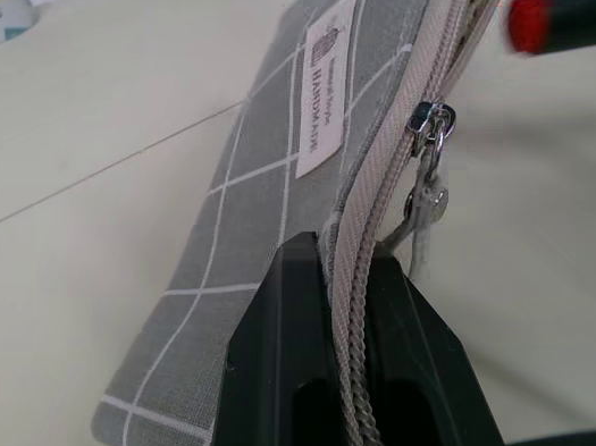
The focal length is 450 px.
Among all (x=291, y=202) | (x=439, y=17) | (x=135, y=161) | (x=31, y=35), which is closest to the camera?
(x=439, y=17)

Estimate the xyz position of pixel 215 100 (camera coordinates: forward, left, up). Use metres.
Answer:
(0.289, 0.054, 0.080)

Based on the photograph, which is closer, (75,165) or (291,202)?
(291,202)

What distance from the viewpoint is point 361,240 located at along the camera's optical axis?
71mm

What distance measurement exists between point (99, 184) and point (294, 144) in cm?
15.7

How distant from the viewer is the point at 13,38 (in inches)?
18.06

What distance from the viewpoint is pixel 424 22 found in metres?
0.088

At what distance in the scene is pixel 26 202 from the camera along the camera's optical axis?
0.805 ft

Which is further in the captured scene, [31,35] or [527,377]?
[31,35]

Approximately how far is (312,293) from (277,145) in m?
0.086

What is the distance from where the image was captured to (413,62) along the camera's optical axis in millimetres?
83

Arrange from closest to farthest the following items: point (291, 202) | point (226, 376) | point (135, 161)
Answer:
point (226, 376), point (291, 202), point (135, 161)

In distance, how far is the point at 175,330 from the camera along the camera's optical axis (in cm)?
13.3

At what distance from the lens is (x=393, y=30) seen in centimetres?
10.9

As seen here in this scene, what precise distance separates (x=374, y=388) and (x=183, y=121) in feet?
0.810

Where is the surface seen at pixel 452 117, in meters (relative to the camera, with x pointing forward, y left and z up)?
(0.081, -0.028, 0.019)

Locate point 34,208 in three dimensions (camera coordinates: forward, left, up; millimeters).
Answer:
(241, 144, 8)

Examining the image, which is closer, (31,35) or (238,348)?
(238,348)

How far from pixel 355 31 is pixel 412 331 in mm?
100

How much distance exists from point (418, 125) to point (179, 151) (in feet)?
0.662

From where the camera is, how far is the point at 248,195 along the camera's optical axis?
149mm

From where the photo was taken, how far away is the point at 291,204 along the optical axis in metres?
0.124

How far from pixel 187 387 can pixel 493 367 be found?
9.0 cm
